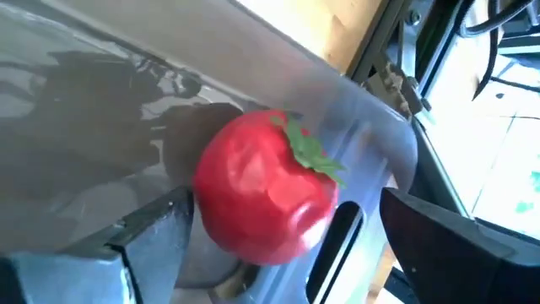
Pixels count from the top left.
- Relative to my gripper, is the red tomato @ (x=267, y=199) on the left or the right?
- left
